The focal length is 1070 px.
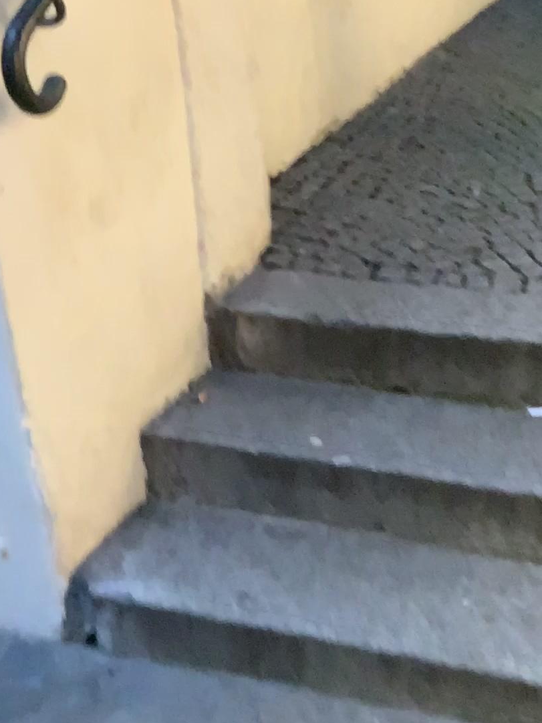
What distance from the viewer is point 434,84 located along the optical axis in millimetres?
3881

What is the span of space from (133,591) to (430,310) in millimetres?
806

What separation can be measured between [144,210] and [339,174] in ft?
3.35

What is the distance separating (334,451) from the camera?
1951 millimetres

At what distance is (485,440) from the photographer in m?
1.95

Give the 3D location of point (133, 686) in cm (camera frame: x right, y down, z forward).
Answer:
(-23, 54, 178)

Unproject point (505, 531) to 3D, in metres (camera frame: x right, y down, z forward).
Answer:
(0.41, 0.30, 1.84)

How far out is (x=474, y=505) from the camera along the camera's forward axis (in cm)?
187

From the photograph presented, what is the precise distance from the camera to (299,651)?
5.76ft

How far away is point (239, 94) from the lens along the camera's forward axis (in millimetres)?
2304

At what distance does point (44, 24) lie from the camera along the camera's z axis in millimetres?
1697

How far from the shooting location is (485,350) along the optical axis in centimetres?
205

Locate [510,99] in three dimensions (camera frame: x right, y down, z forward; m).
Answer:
(0.82, -0.90, 3.69)

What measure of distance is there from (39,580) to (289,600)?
448 millimetres

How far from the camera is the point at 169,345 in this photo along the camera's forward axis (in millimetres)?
2150

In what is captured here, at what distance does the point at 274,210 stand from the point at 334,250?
32 cm
